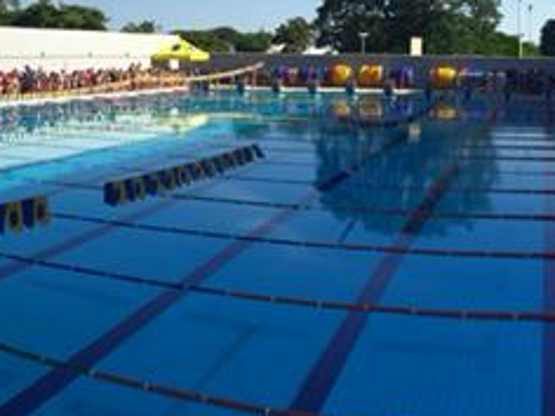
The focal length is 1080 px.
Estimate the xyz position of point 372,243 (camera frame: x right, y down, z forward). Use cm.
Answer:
(102, 33, 1050)

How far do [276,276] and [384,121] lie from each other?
1538 centimetres

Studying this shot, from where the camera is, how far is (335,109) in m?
28.7

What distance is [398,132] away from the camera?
2210 centimetres

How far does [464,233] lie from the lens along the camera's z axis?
1070 cm

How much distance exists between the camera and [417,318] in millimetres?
7726

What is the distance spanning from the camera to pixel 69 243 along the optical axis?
1108 centimetres

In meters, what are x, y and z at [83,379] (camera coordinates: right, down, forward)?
(-0.99, 0.98, 6.92)

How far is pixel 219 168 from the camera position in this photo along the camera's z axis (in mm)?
14770

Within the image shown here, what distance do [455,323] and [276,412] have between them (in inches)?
76.1

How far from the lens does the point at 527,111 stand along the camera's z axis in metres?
29.0

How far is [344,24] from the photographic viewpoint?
62.3 meters

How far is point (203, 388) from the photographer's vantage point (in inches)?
260

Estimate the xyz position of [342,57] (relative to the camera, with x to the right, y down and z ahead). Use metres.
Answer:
(3.13, -6.31, 45.62)
